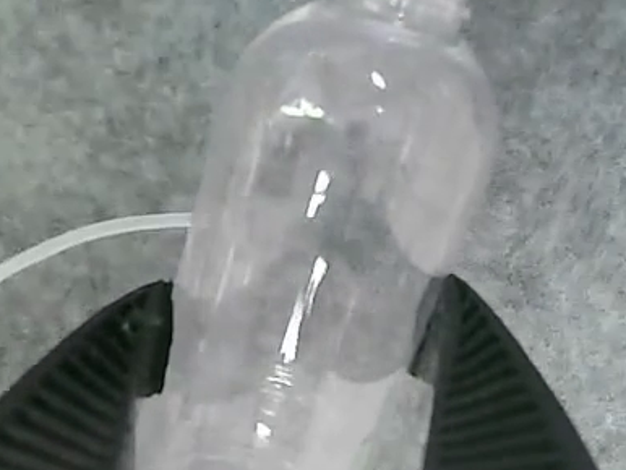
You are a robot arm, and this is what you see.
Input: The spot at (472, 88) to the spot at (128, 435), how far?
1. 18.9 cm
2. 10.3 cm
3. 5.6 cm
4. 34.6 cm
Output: 2
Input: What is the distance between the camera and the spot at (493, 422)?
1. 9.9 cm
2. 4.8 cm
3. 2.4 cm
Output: 1
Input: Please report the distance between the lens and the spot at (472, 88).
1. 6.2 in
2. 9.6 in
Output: 1
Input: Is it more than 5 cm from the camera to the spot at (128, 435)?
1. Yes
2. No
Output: 1
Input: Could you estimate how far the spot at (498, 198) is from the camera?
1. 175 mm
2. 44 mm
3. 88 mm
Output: 1
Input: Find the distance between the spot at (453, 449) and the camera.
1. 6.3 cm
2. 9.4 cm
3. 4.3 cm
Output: 2
